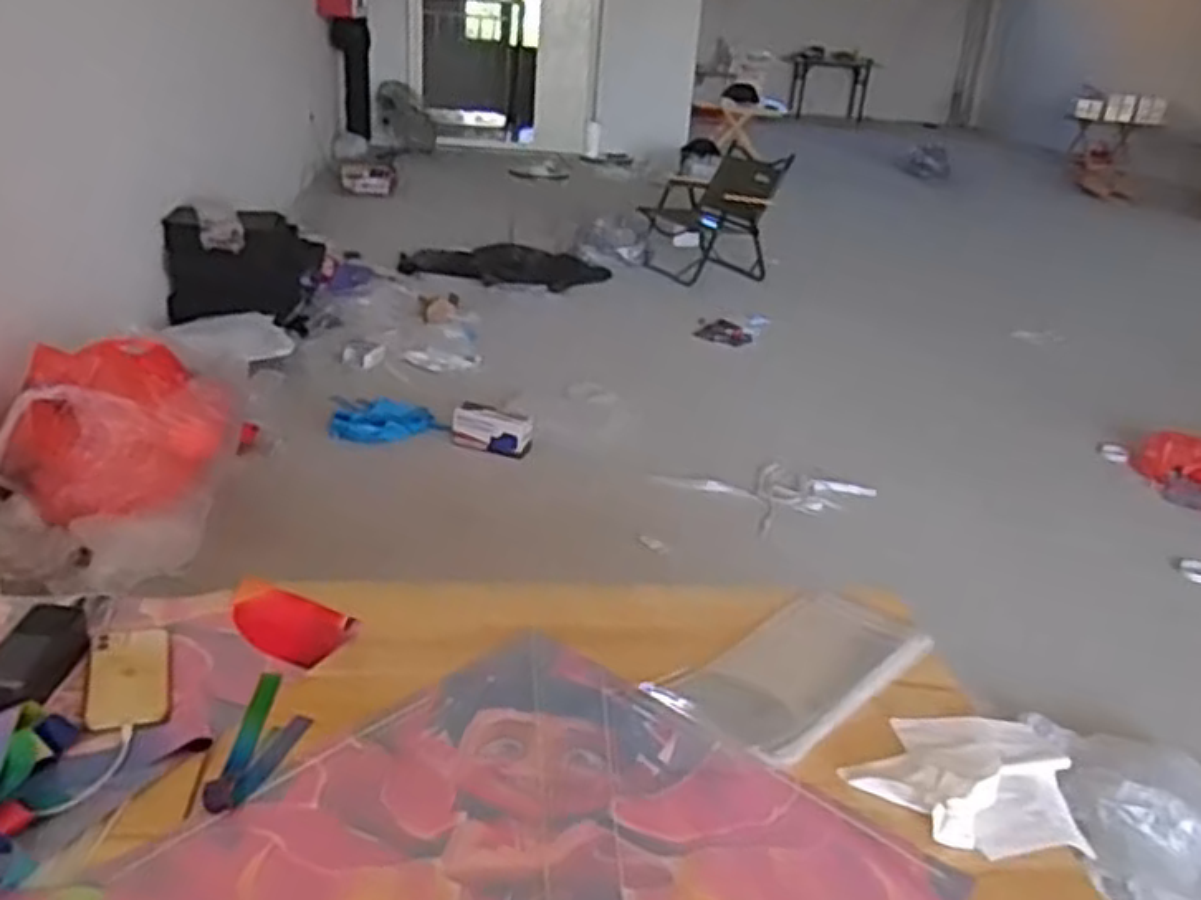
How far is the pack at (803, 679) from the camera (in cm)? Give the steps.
Edge pixels: (640, 686), (931, 641)
Real size across the line of sight ≈ 33.4 cm
Size in the image = √((931 − 640)² + (686 − 641)²) = 294 px
Focal length ≈ 1020 px
Distance from the camera = focal length × real size ÷ size in the image = 1020 × 33.4 ÷ 294 = 115.9 cm
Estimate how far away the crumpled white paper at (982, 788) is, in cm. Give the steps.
Edge pixels: (838, 771), (1070, 766)
Real size across the line of sight ≈ 22.8 cm
Size in the image = √((1070 − 838)² + (771 − 766)²) = 232 px
Distance from the camera = focal length × real size ÷ size in the image = 1020 × 22.8 ÷ 232 = 100.2 cm
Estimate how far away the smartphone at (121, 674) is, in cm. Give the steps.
Edge pixels: (127, 630), (127, 727)
Real size across the line of sight ≈ 9.9 cm
Size in the image = 727 − 630 = 97 px
Distance from the camera = focal length × real size ÷ size in the image = 1020 × 9.9 ÷ 97 = 104.1 cm
